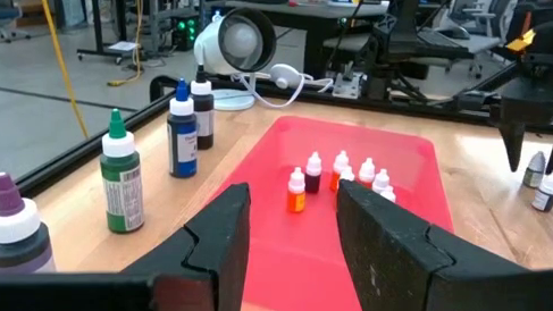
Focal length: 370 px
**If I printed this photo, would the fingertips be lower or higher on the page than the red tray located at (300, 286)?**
In the photo, the fingertips appear higher than the red tray located at (300, 286).

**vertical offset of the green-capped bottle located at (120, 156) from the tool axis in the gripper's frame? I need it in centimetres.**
The up/down offset of the green-capped bottle located at (120, 156) from the tool axis, in the gripper's frame, is 8 cm down.

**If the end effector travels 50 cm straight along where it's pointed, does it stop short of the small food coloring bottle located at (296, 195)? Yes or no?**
no

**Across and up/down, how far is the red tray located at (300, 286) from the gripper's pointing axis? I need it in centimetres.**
The alignment correction needed for the red tray located at (300, 286) in the gripper's own frame is 2 cm right and 14 cm down.

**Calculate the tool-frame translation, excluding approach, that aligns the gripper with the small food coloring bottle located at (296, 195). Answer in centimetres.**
To center the small food coloring bottle located at (296, 195) on the tool axis, the gripper moves 3 cm right and 14 cm down.

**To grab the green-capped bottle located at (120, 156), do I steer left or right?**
The side of the gripper that the green-capped bottle located at (120, 156) is on is the left.

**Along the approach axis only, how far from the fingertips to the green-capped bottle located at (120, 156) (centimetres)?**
Counting only the direction the gripper points, the green-capped bottle located at (120, 156) is ahead of the jaw tips by 19 cm.

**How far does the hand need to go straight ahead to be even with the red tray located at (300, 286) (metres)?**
Along where the gripper points, the separation between its tips and the red tray located at (300, 286) is 0.11 m.

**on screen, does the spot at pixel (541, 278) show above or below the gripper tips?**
In the shot, the spot at pixel (541, 278) is below the gripper tips.

